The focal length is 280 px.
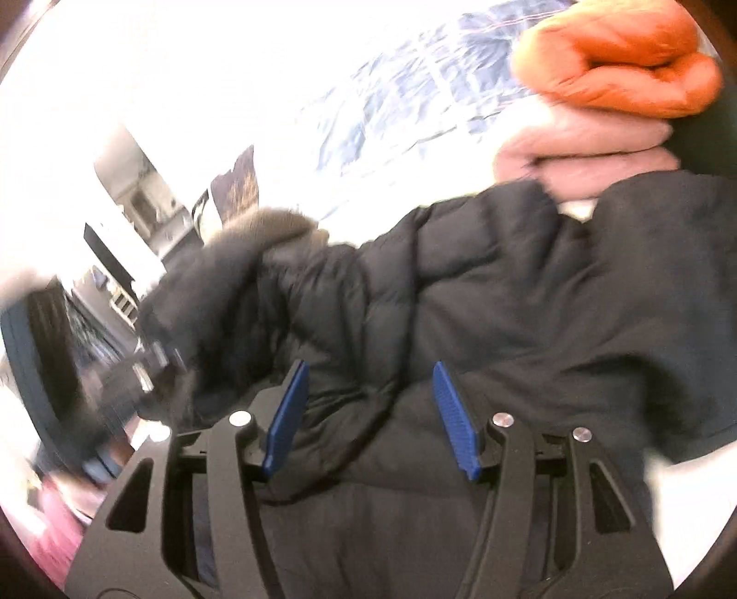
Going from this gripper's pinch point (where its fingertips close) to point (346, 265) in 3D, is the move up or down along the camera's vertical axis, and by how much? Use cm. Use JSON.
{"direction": "up", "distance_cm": 5.9}

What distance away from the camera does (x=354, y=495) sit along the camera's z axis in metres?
0.11

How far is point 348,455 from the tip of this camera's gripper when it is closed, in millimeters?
50

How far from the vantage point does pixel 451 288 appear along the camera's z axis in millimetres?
166

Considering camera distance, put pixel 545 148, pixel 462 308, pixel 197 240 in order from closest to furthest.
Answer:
pixel 462 308, pixel 545 148, pixel 197 240

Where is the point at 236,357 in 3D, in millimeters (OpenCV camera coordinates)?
(-107, 51, 207)

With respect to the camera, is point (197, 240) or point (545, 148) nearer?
point (545, 148)

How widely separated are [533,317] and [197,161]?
1.79 metres

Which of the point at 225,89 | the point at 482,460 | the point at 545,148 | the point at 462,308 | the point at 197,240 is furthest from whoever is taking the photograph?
the point at 197,240

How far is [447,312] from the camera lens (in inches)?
6.18

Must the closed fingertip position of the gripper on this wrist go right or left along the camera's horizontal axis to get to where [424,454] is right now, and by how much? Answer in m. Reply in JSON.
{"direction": "right", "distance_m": 0.024}

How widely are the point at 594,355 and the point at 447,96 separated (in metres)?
0.87

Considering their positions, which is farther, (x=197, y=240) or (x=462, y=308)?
(x=197, y=240)

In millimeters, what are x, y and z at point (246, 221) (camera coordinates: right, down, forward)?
(-213, -126, 452)

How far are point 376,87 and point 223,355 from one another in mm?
949

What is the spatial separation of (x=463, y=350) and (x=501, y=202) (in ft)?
0.32

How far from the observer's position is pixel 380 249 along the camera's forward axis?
22.0cm

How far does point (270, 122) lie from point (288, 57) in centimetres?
32.6

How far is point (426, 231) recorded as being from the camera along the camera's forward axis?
21.7 cm

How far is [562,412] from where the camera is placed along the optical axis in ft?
0.26

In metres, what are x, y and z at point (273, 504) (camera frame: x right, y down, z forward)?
(-0.057, 0.127, 0.129)

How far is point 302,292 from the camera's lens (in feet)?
0.71

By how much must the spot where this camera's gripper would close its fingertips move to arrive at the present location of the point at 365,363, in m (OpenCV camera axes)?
(-0.003, 0.007, 0.046)

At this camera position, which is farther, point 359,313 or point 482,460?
point 359,313

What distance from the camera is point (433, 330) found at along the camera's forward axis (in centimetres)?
15.6

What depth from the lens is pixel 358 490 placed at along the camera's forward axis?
0.368 ft

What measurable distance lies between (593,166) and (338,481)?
295 millimetres
